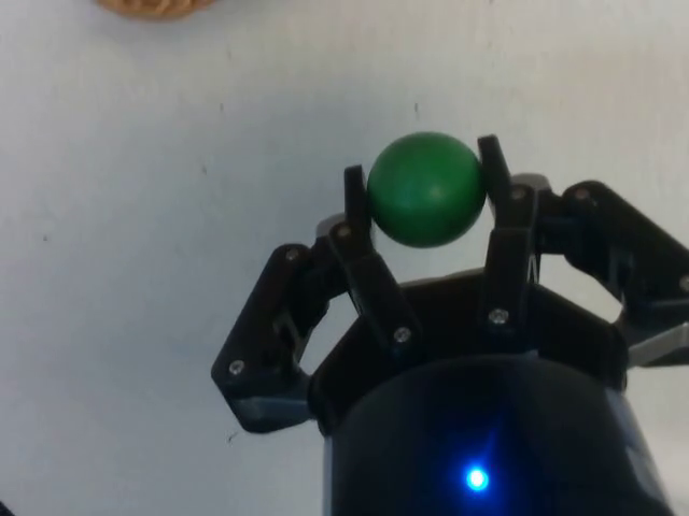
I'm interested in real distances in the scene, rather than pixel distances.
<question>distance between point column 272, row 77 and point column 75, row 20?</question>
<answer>10.1 centimeters.</answer>
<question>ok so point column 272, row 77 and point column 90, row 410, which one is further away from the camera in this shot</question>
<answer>Point column 90, row 410.</answer>
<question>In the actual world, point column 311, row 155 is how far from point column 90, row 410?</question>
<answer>28.3 centimeters.</answer>
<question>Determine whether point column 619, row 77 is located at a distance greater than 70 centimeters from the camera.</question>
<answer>No.</answer>
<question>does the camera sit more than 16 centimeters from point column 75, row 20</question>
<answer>Yes.</answer>
